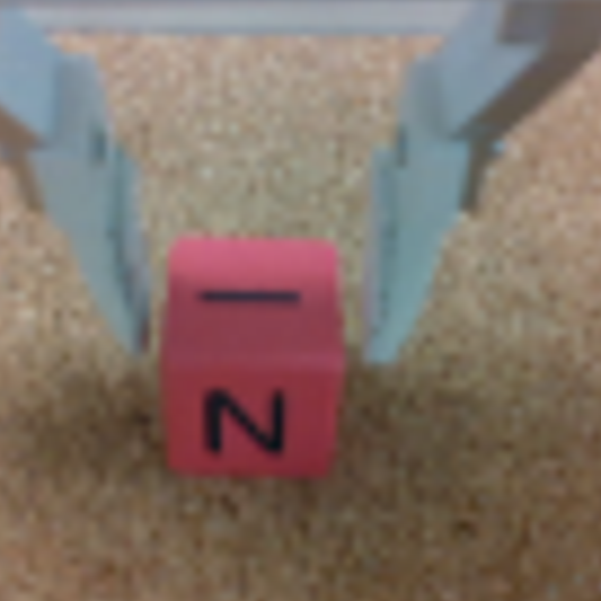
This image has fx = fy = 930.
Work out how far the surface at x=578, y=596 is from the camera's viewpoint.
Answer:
Looks like 180 mm.
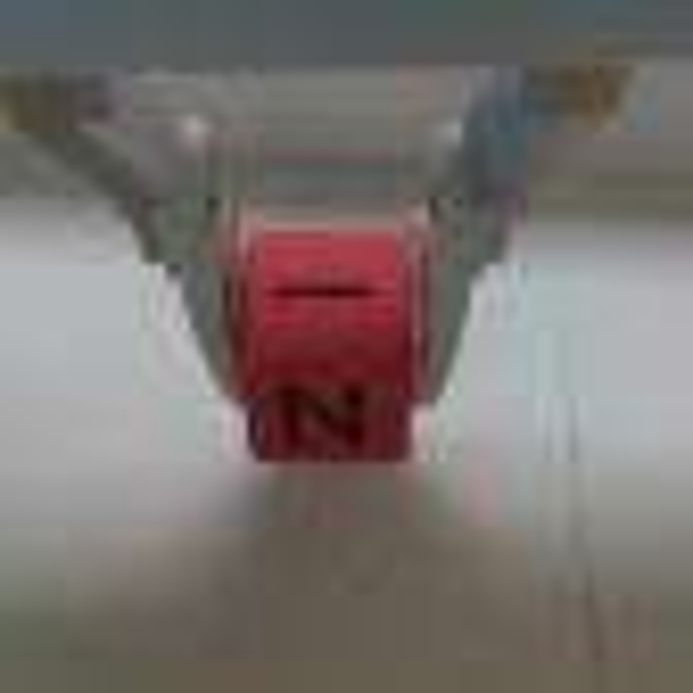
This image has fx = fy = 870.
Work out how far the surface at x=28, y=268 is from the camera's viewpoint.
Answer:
Looks like 257 mm.
